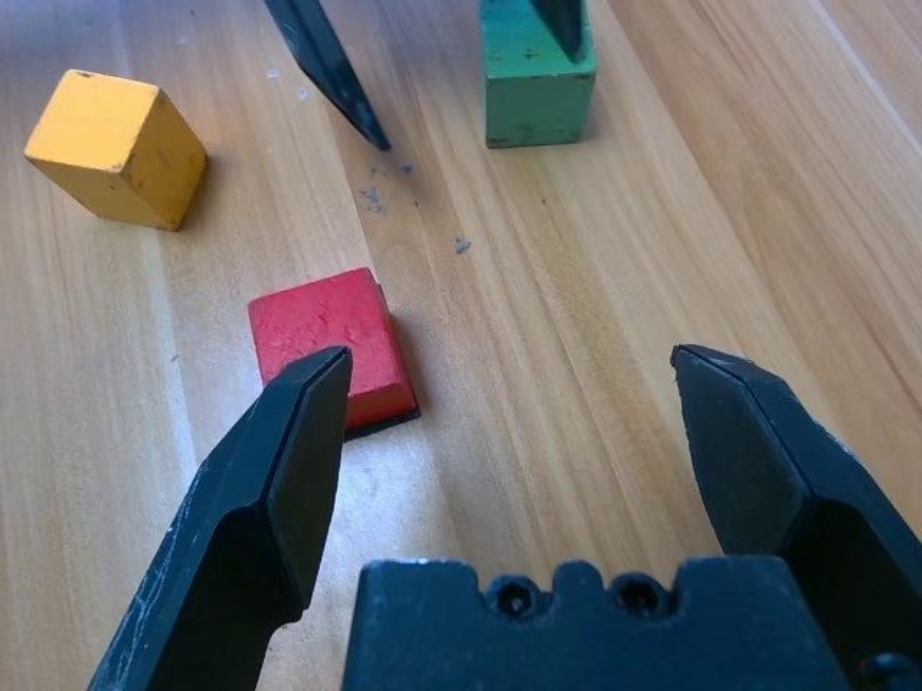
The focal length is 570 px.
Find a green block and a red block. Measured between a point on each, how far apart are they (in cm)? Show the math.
Green block: pixel (539, 92), depth ≈ 20.8 cm
Red block: pixel (337, 310), depth ≈ 17.2 cm
Gap in the image plane ≈ 10.6 cm
Depth gap = 20.8 - 17.2 = 3.6 cm
Total distance = sqrt(gap in the image plane^2 + depth gap^2) = sqrt(10.6^2 + 3.6^2) = 11.2 cm
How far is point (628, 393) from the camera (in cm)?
20.0
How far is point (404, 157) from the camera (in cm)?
23.6
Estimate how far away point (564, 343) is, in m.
0.207
